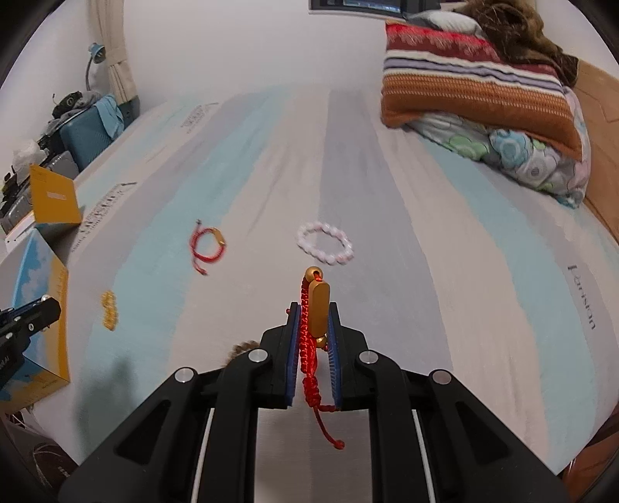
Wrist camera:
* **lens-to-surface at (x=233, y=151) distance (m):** 0.536
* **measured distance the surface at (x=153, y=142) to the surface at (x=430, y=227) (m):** 0.907
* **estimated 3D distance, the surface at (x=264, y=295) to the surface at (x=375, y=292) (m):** 0.125
